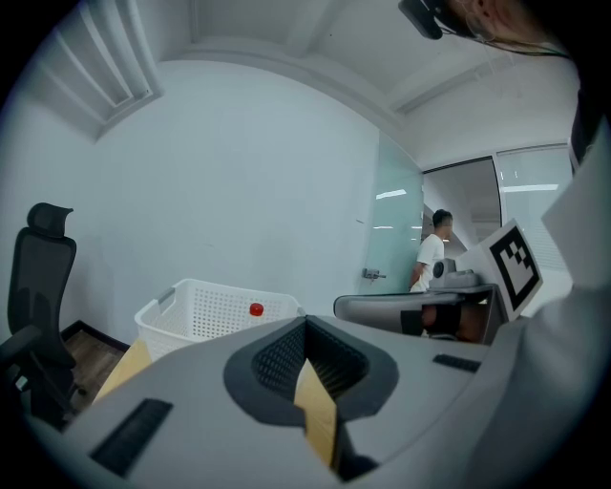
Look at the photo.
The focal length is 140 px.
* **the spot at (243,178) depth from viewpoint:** 80.5 centimetres
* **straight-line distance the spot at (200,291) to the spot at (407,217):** 174.0 centimetres
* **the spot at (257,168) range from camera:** 83.1 centimetres
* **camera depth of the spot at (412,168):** 136.9 centimetres
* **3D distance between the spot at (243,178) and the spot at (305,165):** 43.3 centimetres
